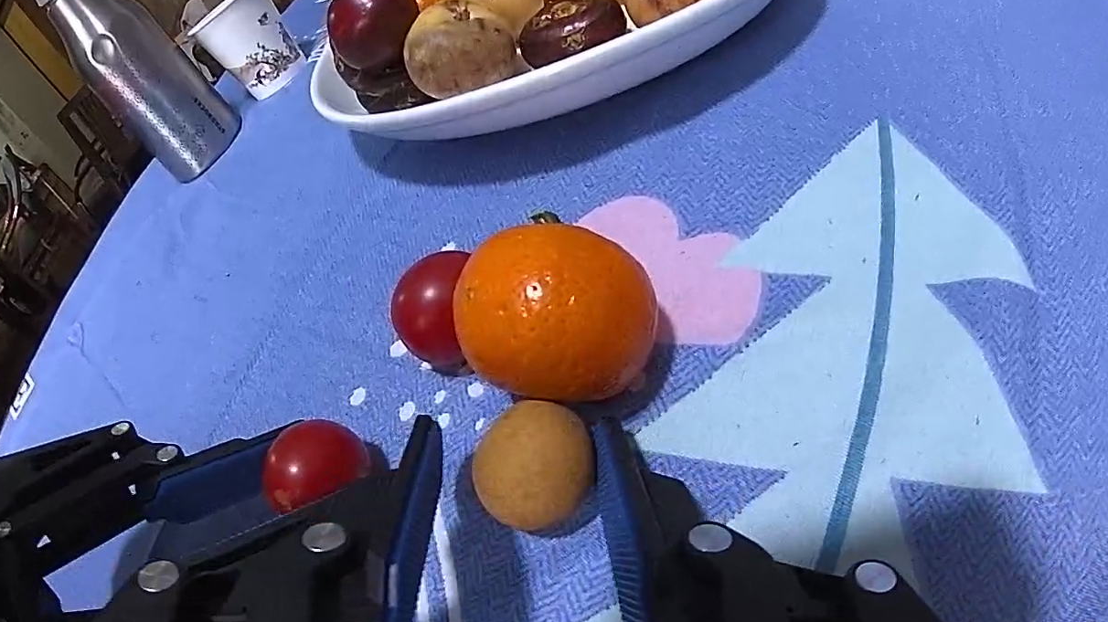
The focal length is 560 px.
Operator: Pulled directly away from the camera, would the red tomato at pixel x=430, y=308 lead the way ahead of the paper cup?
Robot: no
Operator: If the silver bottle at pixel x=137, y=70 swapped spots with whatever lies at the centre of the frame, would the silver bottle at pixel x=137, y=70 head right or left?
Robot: right
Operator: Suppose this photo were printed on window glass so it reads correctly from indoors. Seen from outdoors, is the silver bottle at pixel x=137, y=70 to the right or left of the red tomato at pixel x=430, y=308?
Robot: right
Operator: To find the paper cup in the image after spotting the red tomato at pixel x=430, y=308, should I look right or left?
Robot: left
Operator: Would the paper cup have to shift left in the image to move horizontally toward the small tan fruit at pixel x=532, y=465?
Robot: no
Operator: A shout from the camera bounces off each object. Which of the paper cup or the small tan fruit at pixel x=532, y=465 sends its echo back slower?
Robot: the paper cup
